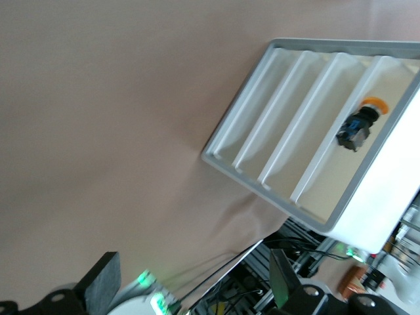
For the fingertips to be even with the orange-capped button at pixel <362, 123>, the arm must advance 8.1 inches.
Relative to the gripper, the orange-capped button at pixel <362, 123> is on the right.
